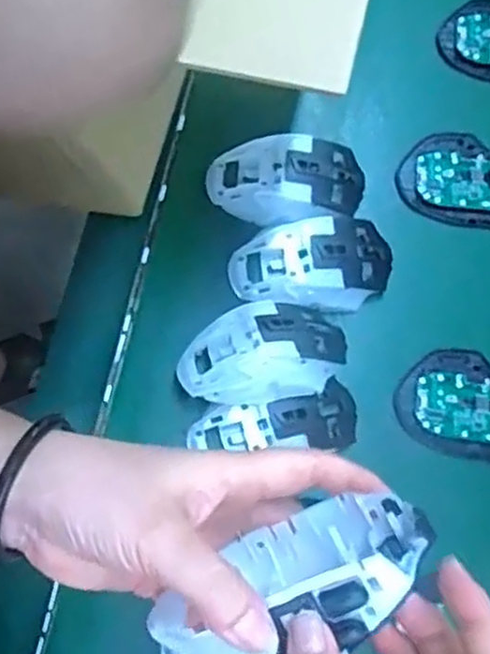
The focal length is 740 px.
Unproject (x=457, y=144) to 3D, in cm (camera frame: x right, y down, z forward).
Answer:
(16.5, -14.2, 58.6)

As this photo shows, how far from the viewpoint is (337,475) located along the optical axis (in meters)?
0.316

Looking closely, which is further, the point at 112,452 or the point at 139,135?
the point at 139,135

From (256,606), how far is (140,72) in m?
0.189

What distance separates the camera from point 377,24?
60.8cm

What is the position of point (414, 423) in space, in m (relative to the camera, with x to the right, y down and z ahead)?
(0.119, 0.067, 0.536)

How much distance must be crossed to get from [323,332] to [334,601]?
27.4 cm

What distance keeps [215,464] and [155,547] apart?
0.162 feet

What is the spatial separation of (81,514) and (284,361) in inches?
9.65

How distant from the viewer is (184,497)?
281 mm

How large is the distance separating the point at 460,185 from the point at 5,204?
969 mm

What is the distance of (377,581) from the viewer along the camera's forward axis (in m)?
0.262

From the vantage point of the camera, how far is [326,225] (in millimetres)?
535

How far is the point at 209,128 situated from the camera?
594mm

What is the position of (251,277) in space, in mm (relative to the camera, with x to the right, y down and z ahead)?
(4, -36, 544)

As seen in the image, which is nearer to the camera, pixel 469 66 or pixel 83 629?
pixel 83 629

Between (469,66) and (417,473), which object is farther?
(469,66)

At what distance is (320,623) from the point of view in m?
0.269

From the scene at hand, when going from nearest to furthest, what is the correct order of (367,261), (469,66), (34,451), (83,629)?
1. (34,451)
2. (83,629)
3. (367,261)
4. (469,66)

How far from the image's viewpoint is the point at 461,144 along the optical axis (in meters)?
0.586

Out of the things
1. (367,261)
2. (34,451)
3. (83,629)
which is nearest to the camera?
(34,451)

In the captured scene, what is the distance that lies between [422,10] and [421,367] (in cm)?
30.1

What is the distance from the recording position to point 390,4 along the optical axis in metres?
0.615
